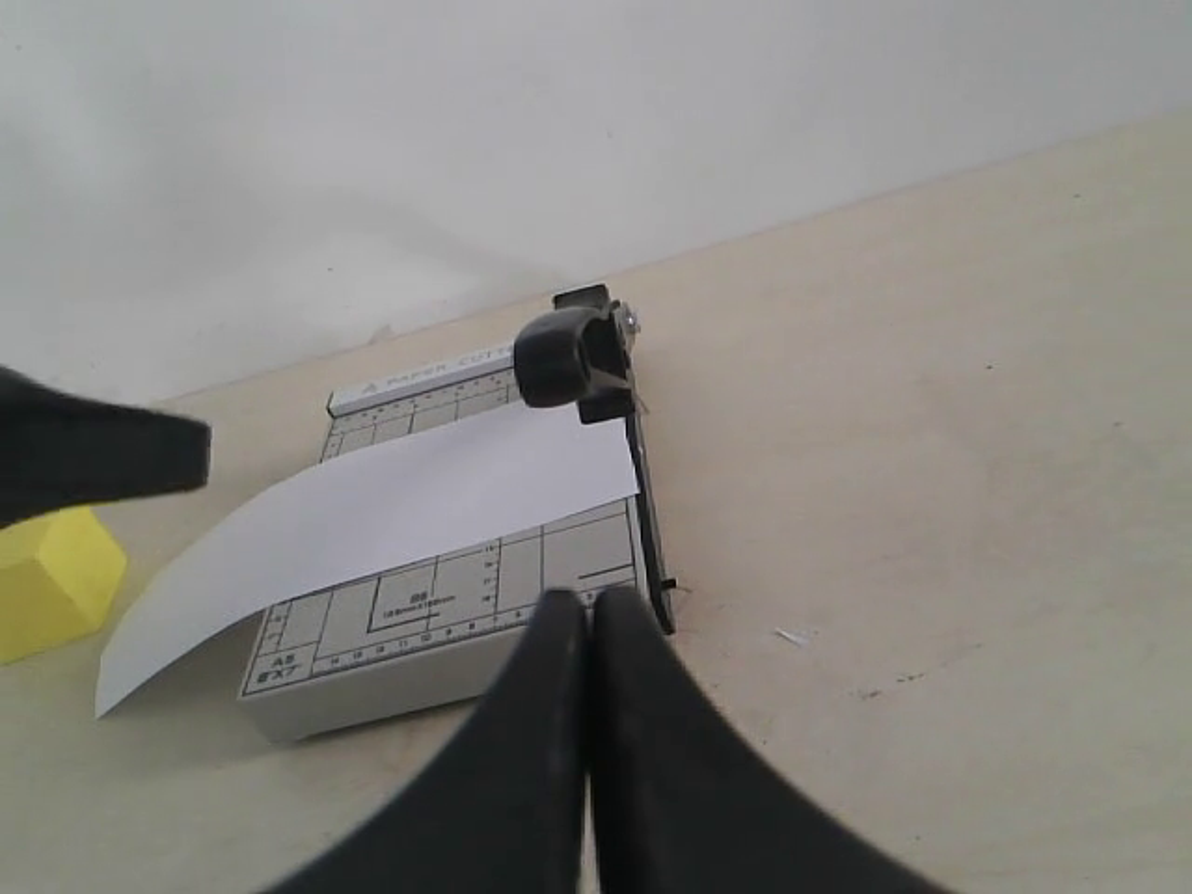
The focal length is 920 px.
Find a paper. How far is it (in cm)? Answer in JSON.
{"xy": [507, 470], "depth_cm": 45.3}
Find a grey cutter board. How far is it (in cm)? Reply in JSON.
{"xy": [412, 637], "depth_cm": 38.0}
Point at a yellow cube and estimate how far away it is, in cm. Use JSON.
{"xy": [64, 567], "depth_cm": 50.2}
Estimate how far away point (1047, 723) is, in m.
0.311
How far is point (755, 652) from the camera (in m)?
0.368
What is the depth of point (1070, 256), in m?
0.519
